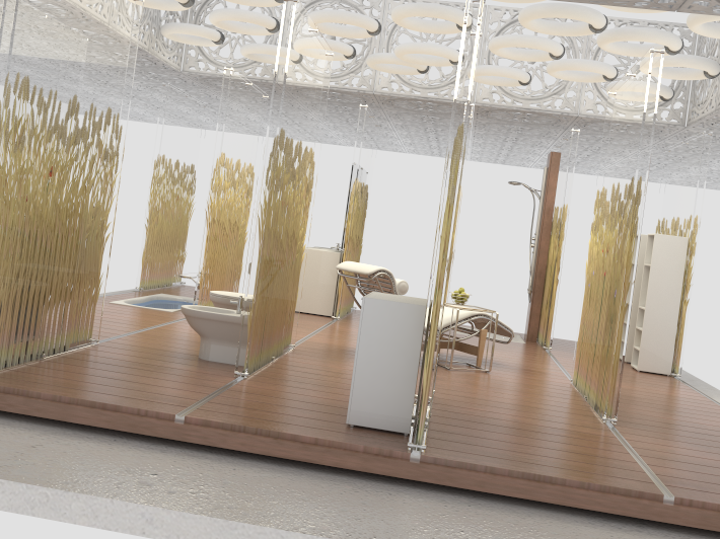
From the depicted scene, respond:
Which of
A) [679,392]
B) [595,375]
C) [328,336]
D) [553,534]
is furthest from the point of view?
[328,336]

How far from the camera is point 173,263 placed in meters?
12.2

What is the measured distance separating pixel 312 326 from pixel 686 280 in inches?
156

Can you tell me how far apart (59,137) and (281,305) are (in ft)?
7.24

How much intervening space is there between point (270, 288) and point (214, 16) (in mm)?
3658

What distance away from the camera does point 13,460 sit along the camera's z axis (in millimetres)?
4141

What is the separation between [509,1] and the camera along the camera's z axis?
6880mm

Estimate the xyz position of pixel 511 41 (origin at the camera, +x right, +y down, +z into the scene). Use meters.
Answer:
(1.42, -2.14, 8.35)

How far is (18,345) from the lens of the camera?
17.8ft

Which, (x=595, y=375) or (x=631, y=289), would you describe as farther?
(x=595, y=375)

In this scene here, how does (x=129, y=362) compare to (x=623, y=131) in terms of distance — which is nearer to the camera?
(x=129, y=362)

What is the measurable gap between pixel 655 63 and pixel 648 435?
257cm

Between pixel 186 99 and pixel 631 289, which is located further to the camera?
pixel 186 99

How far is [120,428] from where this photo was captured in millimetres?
4756

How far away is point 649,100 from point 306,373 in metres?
3.15

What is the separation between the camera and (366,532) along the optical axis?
3.84 metres

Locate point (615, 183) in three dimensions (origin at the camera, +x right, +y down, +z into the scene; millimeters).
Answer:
(1970, -665, 6986)

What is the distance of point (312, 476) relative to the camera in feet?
15.0

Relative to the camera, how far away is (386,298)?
5.16m

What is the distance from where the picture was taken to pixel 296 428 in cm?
485

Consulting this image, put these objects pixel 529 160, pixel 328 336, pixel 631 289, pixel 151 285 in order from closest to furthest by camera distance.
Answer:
pixel 631 289 → pixel 328 336 → pixel 151 285 → pixel 529 160

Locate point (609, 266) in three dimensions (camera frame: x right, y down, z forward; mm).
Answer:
(1858, -22, 6753)

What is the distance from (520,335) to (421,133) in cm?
407
